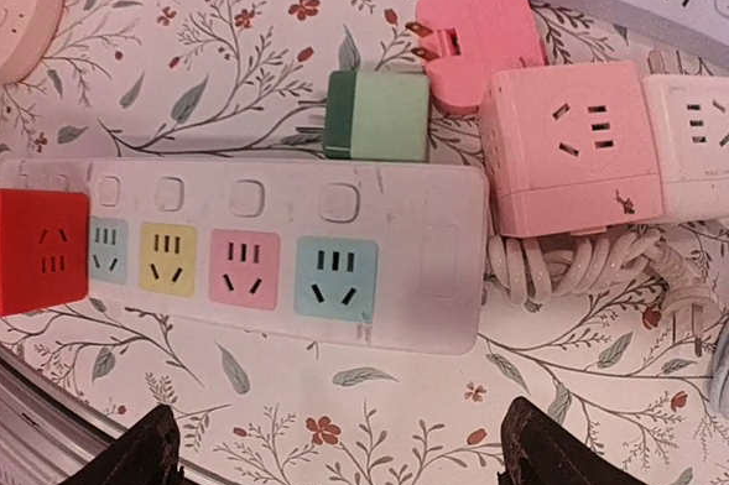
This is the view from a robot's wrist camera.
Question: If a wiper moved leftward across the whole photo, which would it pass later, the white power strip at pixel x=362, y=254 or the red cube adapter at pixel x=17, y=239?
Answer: The red cube adapter

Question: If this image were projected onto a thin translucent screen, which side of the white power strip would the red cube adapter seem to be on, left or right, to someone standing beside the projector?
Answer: Left

